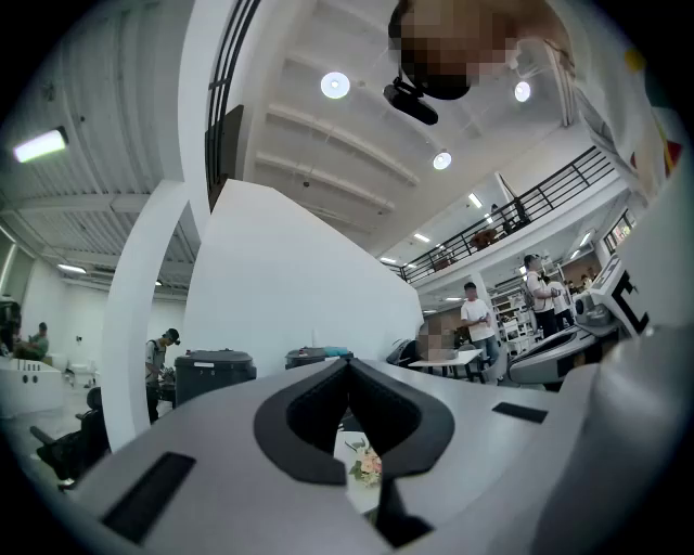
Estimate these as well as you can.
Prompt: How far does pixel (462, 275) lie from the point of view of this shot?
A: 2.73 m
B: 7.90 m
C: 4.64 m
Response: C

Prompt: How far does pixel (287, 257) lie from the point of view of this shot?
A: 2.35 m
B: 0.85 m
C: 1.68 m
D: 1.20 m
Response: A

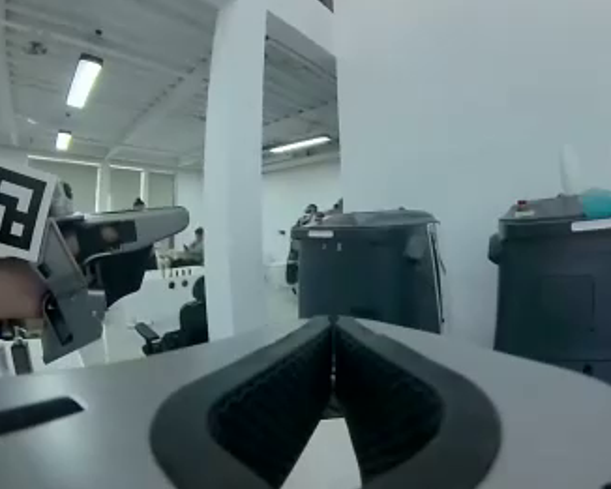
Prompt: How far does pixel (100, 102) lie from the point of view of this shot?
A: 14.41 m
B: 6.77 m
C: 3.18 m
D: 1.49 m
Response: C

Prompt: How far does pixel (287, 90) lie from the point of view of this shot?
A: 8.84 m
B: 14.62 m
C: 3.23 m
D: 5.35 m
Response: C

